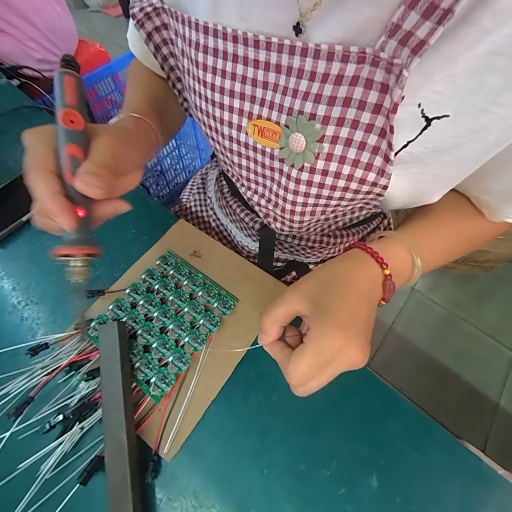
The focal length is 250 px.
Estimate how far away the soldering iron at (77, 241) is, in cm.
17.1
